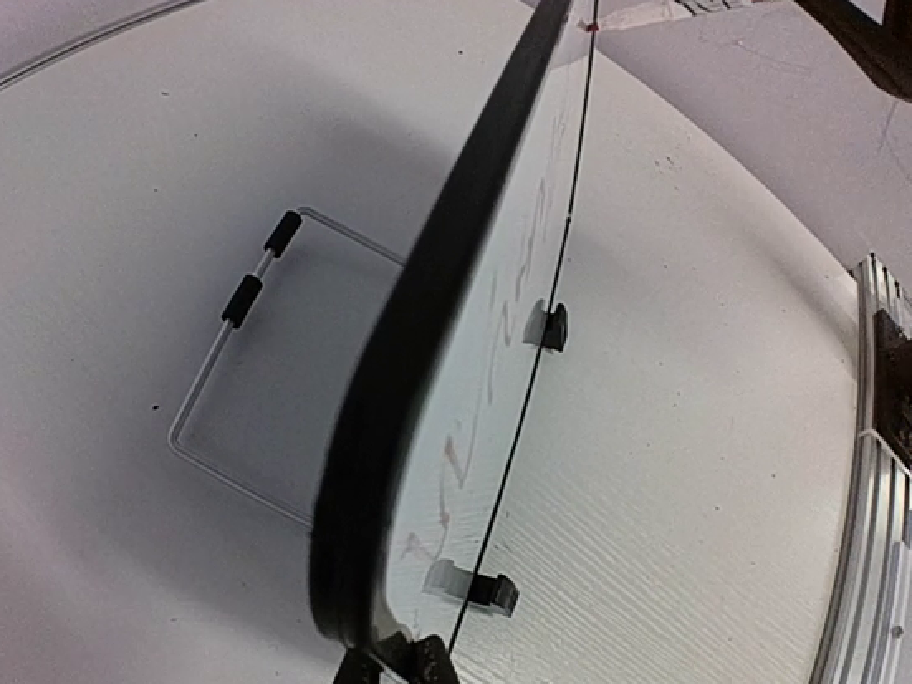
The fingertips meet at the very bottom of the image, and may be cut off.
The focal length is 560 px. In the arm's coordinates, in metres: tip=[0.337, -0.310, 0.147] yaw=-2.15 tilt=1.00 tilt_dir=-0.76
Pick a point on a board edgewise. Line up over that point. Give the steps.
Board edgewise: pixel (416, 313)
Where the gripper would land: (307, 660)
Offset right in the picture ≈ -0.018 m (as if seen from straight overhead; perspective puts the point's pixel right of the landing spot)
Offset up in the picture ≈ 0.027 m
Picture right, in the arm's axes = (cos(yaw), sin(yaw)) = (cos(-2.15), sin(-2.15)) = (-0.547, -0.837)
Picture up, in the arm's axes = (-sin(yaw), cos(yaw)) = (0.837, -0.547)
Move = offset right × picture right + offset up × picture up = -0.018 × (-0.547, -0.837) + 0.027 × (0.837, -0.547) = (0.032, 0.000) m
New position = tip + move = (0.337, -0.310) + (0.032, 0.000) = (0.369, -0.310) m
Length of the move = √(0.032² + 0.000²) = 0.032 m
Already lined up (within 0.02 m)? 0.032 ≥ 0.02, so no
